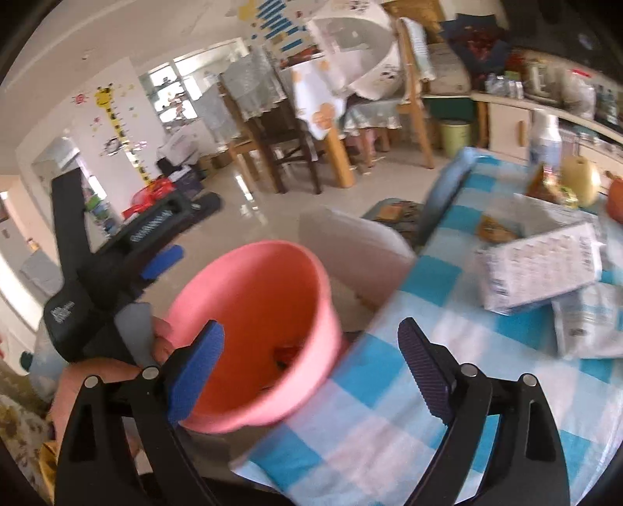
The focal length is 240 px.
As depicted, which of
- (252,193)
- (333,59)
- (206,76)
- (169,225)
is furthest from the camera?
(206,76)

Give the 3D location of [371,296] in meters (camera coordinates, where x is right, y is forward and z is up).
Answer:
(0.086, 0.345, -0.058)

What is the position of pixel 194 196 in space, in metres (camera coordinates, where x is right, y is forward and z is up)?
(-1.488, 2.675, 0.766)

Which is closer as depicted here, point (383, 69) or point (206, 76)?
point (383, 69)

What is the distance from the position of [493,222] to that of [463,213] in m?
0.060

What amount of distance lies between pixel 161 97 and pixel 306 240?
4136 millimetres

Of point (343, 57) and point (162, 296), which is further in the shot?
point (162, 296)

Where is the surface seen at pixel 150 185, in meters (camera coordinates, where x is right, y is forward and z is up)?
(-2.004, 2.367, 0.889)

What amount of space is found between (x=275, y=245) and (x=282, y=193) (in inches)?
57.52

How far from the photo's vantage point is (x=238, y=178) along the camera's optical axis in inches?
94.62

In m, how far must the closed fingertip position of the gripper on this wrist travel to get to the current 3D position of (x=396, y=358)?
0.105

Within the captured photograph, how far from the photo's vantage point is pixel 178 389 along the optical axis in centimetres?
6.4

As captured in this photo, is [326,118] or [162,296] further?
[162,296]

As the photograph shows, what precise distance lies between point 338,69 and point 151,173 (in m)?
2.670

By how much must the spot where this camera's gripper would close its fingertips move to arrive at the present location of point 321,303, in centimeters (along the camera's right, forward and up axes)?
(0.6, 6.1, 0.0)

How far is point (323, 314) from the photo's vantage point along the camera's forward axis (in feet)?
0.598

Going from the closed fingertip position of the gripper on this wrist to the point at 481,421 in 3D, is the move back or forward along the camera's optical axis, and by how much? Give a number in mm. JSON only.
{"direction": "back", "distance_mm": 86}

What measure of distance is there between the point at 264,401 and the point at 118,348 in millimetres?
106

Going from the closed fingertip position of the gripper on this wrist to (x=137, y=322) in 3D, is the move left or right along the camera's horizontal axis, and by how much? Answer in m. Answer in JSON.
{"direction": "left", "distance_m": 0.118}

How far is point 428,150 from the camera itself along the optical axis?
3.869 ft

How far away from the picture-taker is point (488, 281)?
167mm

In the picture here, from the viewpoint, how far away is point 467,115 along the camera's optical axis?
98.1 cm

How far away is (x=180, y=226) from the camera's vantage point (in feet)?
0.437

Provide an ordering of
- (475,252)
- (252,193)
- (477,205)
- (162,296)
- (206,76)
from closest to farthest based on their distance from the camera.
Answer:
1. (475,252)
2. (477,205)
3. (162,296)
4. (252,193)
5. (206,76)

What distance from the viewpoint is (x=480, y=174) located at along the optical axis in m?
0.330

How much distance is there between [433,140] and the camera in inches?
51.30

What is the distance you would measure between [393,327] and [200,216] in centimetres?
19.1
